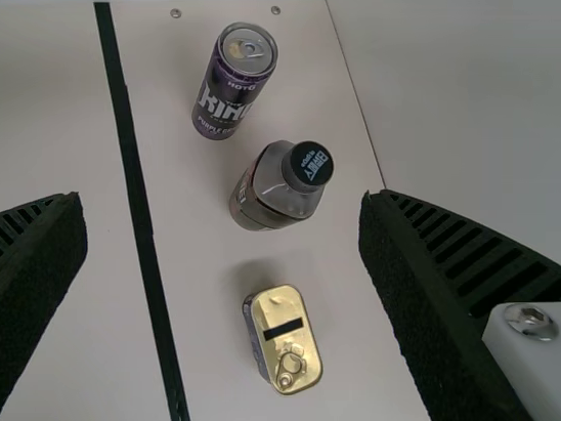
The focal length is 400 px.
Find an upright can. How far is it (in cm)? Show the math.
Pixel: (232, 85)
Opposite edges: (205, 72), (260, 91)
Size in the image = sqrt((260 - 205)**2 + (91 - 72)**2) = 58 px
Actual size ~ 5.5 cm
Depth = focal length * actual size / size in the image = 400 * 5.5 / 58 = 37.9 cm
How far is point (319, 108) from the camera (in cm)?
53.9
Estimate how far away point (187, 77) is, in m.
0.497
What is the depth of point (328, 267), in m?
0.480
